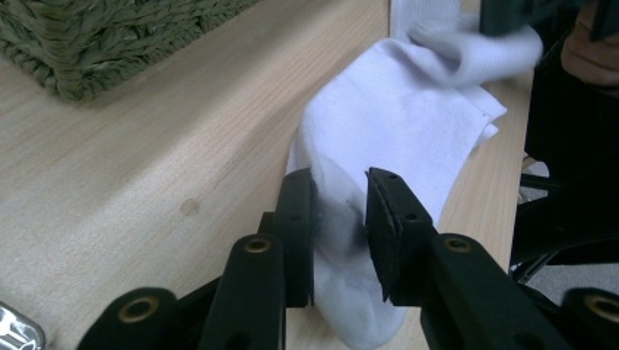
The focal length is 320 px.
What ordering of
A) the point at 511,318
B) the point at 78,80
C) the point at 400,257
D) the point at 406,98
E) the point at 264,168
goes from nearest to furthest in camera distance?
the point at 511,318 < the point at 400,257 < the point at 78,80 < the point at 264,168 < the point at 406,98

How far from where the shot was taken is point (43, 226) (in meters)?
0.087

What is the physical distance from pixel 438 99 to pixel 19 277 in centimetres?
19.9

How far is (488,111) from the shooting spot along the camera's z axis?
0.664 ft

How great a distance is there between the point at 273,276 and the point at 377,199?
0.040m

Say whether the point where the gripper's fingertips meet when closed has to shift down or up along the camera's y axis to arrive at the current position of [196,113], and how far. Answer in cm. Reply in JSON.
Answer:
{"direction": "up", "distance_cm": 3.0}

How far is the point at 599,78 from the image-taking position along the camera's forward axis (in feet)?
0.721

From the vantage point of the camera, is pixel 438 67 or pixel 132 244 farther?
pixel 438 67

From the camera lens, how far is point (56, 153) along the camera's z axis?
0.312ft

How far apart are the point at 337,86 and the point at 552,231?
1.186 feet

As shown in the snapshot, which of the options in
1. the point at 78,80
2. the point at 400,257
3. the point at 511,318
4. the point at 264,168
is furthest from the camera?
the point at 264,168

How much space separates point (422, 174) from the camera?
0.534 feet

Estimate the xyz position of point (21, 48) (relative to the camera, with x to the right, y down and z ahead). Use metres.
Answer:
(-0.080, -0.035, 0.088)

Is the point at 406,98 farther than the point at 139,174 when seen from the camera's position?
Yes

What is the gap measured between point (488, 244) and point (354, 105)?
0.356ft

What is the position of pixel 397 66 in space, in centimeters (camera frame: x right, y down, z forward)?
(5.2, -6.3, 18.4)

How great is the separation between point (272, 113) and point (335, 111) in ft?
0.092

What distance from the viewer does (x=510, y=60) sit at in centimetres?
19.7

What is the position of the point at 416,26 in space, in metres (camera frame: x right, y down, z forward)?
(0.072, -0.099, 0.210)

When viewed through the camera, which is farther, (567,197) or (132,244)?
(567,197)

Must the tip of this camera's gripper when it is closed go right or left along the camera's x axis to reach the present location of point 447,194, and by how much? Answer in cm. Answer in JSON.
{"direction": "right", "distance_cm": 6.3}

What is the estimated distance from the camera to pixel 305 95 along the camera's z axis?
0.152 m

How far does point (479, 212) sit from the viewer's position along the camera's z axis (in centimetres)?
18.2

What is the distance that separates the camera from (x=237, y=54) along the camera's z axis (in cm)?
14.2

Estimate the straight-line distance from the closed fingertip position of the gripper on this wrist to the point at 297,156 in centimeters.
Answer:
2.3

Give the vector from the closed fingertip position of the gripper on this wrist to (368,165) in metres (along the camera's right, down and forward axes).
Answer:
(0.015, -0.011, 0.024)

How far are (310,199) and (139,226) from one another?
0.055m
